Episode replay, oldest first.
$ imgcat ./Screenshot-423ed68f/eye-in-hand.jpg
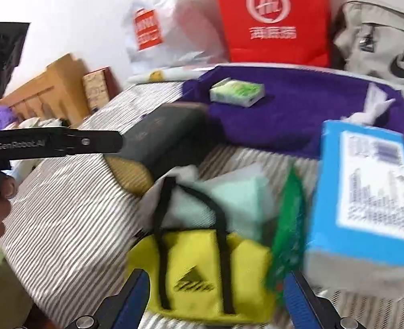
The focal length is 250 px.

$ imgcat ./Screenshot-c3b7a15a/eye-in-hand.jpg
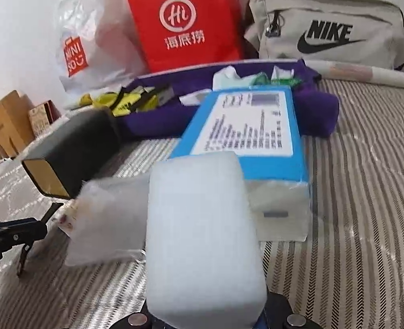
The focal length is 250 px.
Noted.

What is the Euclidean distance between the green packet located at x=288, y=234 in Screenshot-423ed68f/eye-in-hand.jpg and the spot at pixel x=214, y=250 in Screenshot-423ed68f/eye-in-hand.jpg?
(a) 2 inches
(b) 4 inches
a

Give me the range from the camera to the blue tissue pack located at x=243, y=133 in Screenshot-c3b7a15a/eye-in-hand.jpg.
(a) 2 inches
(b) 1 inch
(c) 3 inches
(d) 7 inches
d

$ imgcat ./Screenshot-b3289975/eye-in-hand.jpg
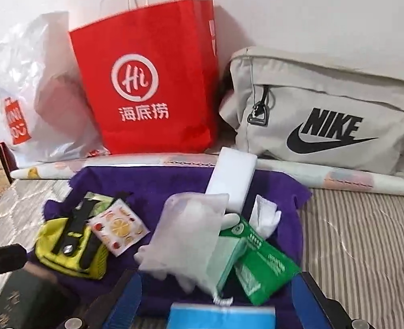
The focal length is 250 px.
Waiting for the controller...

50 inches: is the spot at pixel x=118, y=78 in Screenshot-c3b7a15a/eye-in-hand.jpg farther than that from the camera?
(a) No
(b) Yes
a

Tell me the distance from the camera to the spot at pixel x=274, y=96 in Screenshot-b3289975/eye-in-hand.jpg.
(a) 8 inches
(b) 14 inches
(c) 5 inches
b

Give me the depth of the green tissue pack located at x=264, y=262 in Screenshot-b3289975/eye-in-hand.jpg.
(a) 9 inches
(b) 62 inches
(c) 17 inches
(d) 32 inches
a

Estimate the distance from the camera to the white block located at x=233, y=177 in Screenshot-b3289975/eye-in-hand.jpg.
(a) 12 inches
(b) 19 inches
a

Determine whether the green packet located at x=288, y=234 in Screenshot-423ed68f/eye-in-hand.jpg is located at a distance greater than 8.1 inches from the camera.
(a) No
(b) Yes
a

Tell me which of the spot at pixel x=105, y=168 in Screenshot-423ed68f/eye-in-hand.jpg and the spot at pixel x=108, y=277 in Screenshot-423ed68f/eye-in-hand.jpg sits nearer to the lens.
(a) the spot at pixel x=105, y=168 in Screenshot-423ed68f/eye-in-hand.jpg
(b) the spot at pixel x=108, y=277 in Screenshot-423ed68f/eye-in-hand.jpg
b

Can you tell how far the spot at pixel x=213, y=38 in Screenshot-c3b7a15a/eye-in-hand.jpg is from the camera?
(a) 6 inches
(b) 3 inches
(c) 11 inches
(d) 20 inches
d

